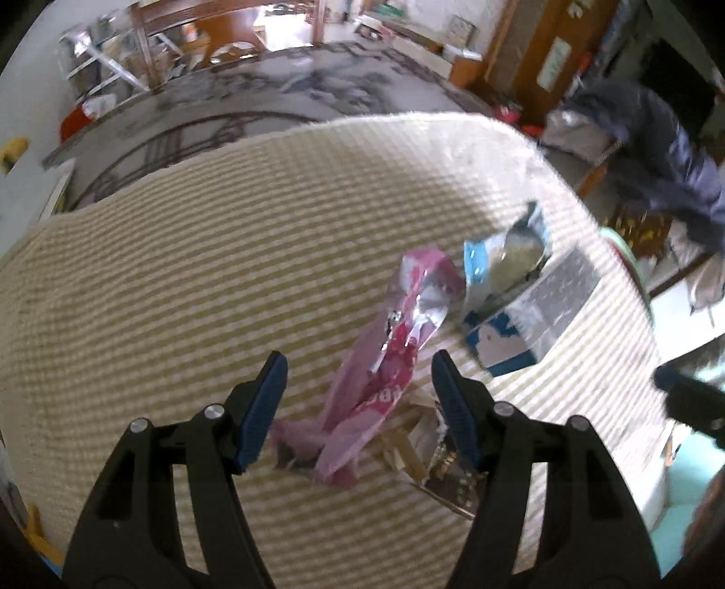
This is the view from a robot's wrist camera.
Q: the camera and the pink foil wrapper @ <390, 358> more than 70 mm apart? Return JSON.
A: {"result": true}
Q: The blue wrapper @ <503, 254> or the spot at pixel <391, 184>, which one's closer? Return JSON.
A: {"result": "blue wrapper @ <503, 254>"}
